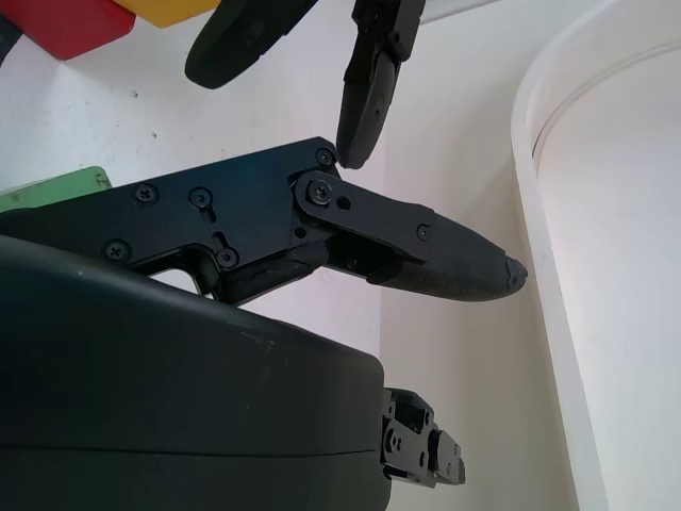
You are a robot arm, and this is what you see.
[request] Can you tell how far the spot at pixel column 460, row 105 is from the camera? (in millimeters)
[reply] Roughly 839 millimeters.
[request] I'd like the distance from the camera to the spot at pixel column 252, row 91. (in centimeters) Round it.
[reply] About 38 centimeters from the camera.
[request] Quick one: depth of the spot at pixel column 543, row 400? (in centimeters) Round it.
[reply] I'd estimate 59 centimeters.
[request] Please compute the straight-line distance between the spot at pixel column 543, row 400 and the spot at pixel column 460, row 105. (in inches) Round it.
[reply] Straight line: 22 inches.
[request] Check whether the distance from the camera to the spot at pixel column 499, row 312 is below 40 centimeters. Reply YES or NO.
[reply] NO
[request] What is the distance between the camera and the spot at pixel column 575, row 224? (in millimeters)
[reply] 669 millimeters.
